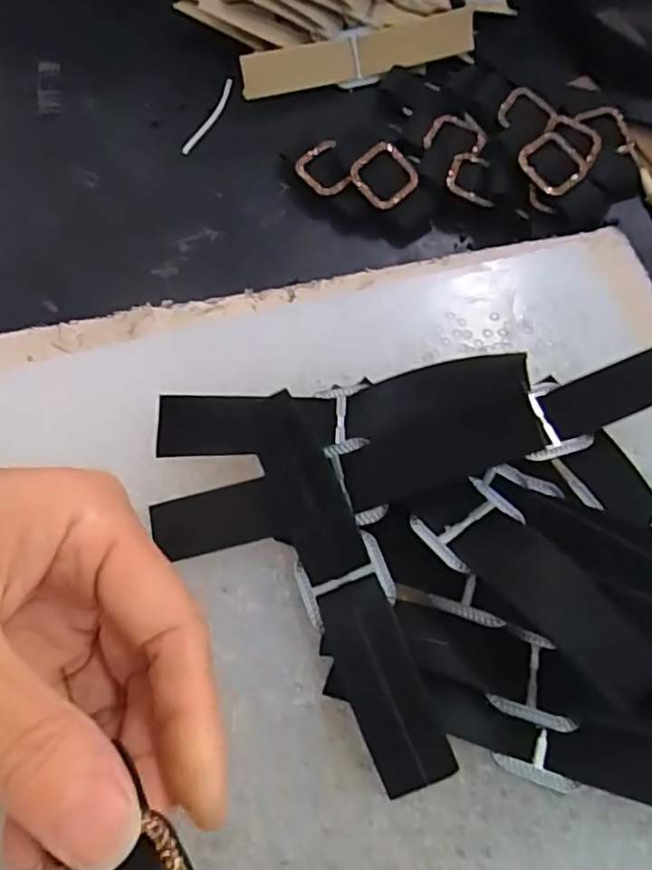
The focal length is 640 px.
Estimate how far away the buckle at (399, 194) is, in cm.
31.8
